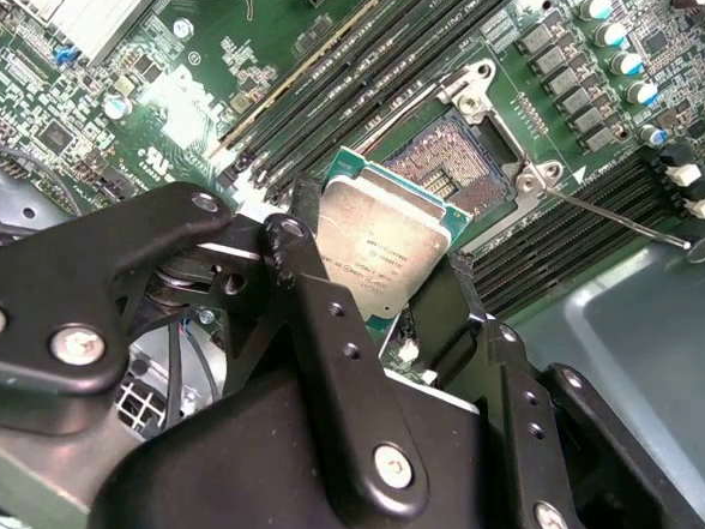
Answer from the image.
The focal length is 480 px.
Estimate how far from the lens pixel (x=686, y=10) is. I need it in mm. 186 millimetres
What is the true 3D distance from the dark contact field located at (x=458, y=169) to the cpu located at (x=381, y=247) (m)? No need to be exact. 0.08 metres
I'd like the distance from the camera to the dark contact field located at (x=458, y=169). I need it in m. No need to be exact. 0.21 metres
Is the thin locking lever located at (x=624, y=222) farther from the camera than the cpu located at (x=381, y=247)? yes
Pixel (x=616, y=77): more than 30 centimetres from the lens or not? no
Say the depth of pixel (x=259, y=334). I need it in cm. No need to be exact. 10 centimetres
